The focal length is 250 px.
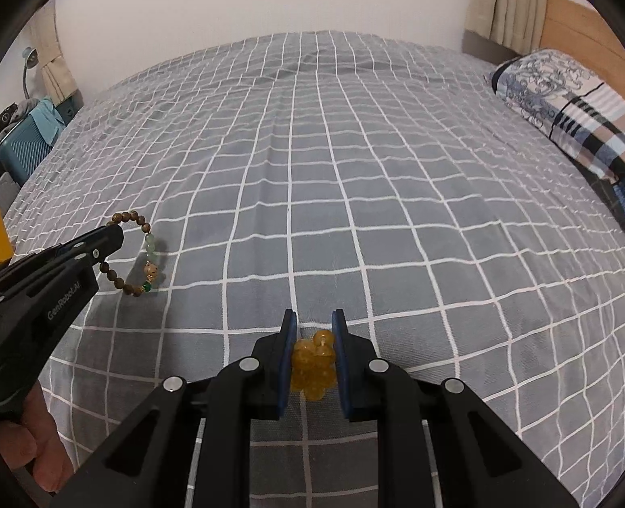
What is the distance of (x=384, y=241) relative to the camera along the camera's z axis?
0.185 meters

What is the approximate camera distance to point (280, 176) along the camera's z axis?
9.71 inches

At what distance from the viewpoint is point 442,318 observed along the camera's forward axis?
0.145 metres

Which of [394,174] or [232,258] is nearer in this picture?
[232,258]

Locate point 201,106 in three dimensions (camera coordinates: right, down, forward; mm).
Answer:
(-237, -314, 423)

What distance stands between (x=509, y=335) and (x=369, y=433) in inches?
4.67

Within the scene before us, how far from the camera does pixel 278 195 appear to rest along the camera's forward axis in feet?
0.742

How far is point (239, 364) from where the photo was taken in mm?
72

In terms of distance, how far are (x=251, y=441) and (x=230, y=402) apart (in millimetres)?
88

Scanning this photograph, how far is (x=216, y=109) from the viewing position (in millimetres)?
400

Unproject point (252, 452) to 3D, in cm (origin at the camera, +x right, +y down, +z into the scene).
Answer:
(-3.5, 11.3, 10.5)

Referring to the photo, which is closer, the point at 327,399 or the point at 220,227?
the point at 327,399

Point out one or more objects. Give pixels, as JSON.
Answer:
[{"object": "yellow amber bead bracelet", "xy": [314, 365]}]

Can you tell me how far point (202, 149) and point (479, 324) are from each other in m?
0.369

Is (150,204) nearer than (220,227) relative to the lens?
No

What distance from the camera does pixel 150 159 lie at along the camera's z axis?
0.306 metres

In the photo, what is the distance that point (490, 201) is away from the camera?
0.675ft

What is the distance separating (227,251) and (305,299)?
7.5 cm
